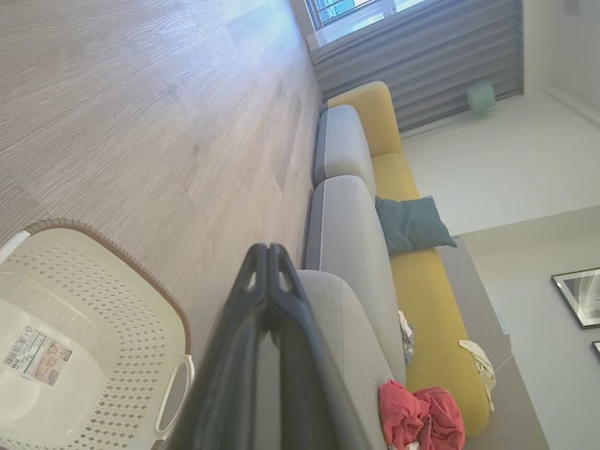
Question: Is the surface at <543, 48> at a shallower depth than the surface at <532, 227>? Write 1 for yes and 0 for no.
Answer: 0

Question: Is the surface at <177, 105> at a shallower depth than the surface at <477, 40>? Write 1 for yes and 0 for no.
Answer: 1

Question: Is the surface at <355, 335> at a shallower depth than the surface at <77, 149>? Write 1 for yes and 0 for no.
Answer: 0

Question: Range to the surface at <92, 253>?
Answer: Around 38.2 cm

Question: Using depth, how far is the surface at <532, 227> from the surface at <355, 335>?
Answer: Around 238.1 cm

